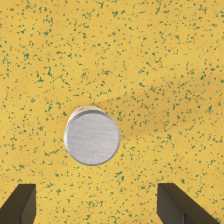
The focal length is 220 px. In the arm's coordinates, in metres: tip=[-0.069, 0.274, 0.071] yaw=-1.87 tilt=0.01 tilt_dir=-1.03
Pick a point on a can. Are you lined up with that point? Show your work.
Can: pixel (91, 136)
Going straight down, the gripper lands at: (85, 138)
Error right in the image ≈ 0.008 m
Error up in the image ≈ 0.002 m
Image right, in the arm's axes = (cos(yaw), sin(yaw)) = (cos(-1.87), sin(-1.87)) = (-0.295, -0.956)
Image up, in the arm's axes = (-sin(yaw), cos(yaw)) = (0.956, -0.295)
Move = error right × image right + error up × image up = 0.008 × (-0.295, -0.956) + 0.002 × (0.956, -0.295) = (0.000, -0.008) m
Goal = tip + move = (-0.069, 0.274) + (0.000, -0.008) = (-0.069, 0.266) m
Length of the move = √(0.000² + (-0.008)²) = 0.008 m
Lined up (within 0.02 m)? 0.008 < 0.02, so yes
